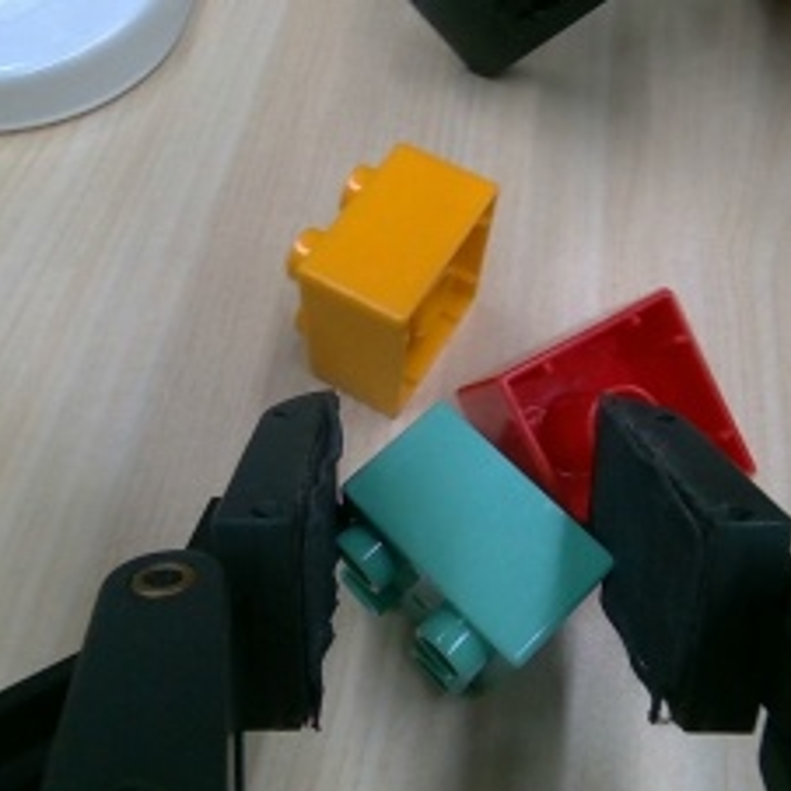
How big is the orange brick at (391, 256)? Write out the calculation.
Actual size ~ 4.4 cm
Edge pixels: (321, 380), (446, 161)
Size in pixels = sqrt((446 - 321)**2 + (380 - 161)**2) = 252 px
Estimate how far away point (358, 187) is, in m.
0.12
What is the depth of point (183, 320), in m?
0.15
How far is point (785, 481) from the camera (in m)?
0.14
